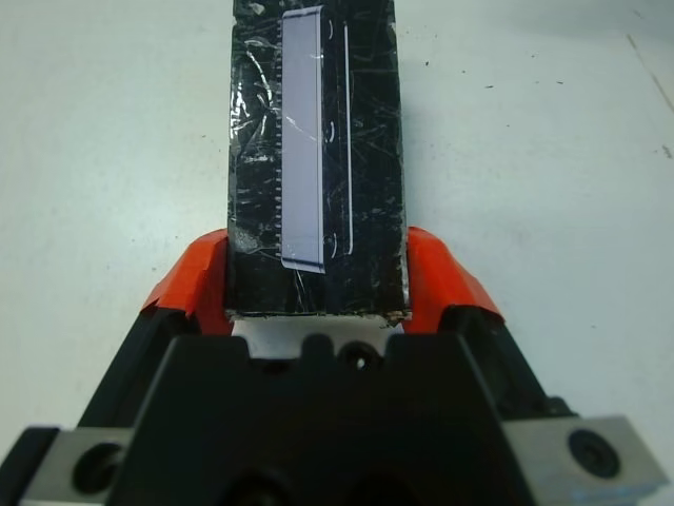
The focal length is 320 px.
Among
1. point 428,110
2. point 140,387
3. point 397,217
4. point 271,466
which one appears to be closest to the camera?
point 271,466

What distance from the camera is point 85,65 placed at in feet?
0.56

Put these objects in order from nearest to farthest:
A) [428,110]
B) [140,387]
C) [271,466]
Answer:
[271,466] → [140,387] → [428,110]

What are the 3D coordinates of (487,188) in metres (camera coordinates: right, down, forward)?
(0.072, -0.033, 0.134)

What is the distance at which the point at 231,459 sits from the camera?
0.04m

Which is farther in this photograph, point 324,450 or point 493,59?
point 493,59

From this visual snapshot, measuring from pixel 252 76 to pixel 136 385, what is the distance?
10.3 cm

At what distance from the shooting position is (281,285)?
0.10m

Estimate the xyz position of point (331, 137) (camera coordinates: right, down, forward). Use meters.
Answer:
(0.005, -0.043, 0.107)

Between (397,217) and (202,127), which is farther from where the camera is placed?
(202,127)

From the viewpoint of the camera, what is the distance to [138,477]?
0.04 meters

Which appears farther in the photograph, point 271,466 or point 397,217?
point 397,217

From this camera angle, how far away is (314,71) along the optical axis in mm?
110

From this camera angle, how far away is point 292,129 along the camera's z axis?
108mm

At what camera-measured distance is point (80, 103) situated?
16.5cm

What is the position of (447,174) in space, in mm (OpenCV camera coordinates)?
(55, -39, 135)

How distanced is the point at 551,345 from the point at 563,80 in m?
0.13

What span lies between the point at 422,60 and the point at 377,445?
6.63 inches

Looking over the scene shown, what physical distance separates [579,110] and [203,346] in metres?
0.19

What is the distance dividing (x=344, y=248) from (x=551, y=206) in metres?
0.10

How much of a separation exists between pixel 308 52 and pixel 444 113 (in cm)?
6.9

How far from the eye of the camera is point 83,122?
0.16 metres

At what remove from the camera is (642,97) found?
15.5 centimetres
